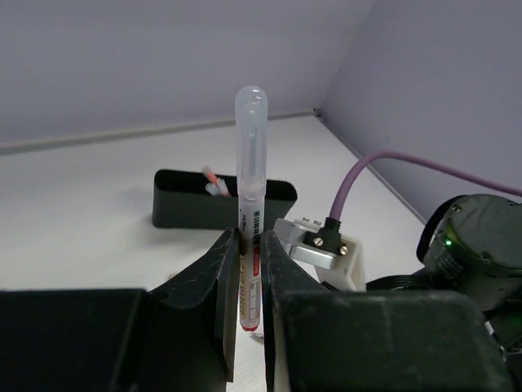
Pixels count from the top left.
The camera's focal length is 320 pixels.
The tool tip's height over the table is 34.2 cm.
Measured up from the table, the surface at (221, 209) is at 6.8 cm.
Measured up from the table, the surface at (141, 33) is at 19.9 cm.
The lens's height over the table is 45.6 cm.
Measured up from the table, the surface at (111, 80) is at 10.8 cm.
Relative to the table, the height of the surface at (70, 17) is 21.6 cm.
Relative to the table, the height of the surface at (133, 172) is 0.0 cm.
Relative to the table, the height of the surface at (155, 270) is 0.0 cm.
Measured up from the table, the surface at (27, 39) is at 17.8 cm.
